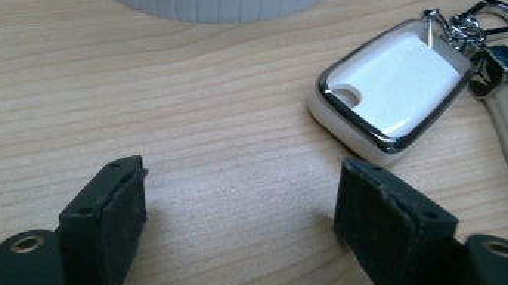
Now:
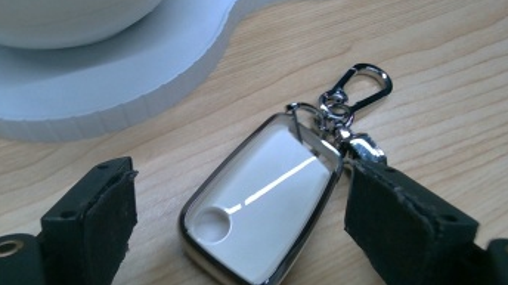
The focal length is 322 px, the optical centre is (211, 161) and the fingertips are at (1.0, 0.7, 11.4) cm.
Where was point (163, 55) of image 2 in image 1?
out of view
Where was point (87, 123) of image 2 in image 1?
[227, 4]
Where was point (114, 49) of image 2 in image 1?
out of view
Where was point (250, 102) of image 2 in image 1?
[373, 20]
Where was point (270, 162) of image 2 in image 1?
[399, 59]
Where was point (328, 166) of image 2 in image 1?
[458, 69]
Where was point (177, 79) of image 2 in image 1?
out of view
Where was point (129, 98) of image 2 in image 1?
out of view
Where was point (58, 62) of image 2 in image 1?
out of view
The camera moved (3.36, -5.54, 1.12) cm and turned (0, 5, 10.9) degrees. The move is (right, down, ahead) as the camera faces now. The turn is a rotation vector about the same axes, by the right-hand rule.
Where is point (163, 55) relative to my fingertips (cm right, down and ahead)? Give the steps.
Same point in image 1: out of view, so can't triangulate
Depth by eye ≈ 15.2 cm
Right of the camera = (x - centre x) × depth / focal length = (163 - 211) × 15.2 / 322 = -2.3 cm
Down from the camera = (y - centre y) × depth / focal length = (55 - 161) × 15.2 / 322 = -5.0 cm
Offset = (right, down, depth) - fingertips = (-2.3, -5.0, 15.2) - (1.0, 0.7, 11.4) = (-3.3, -5.7, 3.8) cm
Between the fingers? no
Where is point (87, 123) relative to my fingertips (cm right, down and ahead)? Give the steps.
Same point in image 1: (227, 4)
Lens distortion: small
Without the rotation = (227, 4) rotated by (0, -5, -10.9) degrees = (169, 6)
Shift in y = 6 - 123 = -117 px
Pixels from centre = 6 - 161 = -155 px
Depth = (focal length × move down - pixels from centre × move ahead) / shift = (322 × (-5.54) - (-155) × 1.12) / (-117) = (-1783.88 - (-173.6)) / (-117) = -1610.28 / (-117) = 13.8 cm
Right of the camera = (x - centre x) × depth / focal length = (87 - 211) × 13.8 / 322 = -5.3 cm
Down from the camera = (y - centre y) × depth / focal length = (123 - 161) × 13.8 / 322 = -1.6 cm
Offset = (right, down, depth) - fingertips = (-5.3, -1.6, 13.8) - (1.0, 0.7, 11.4) = (-6.3, -2.3, 2.4) cm
Between the fingers? no
